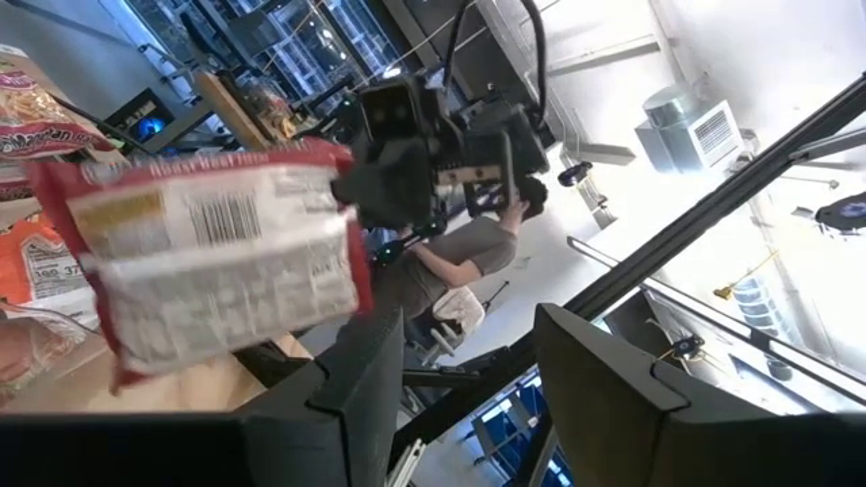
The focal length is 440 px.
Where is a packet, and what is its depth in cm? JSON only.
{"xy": [211, 237], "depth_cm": 21.9}
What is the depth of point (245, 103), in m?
1.846
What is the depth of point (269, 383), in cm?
59.6
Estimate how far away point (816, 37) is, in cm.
226.9
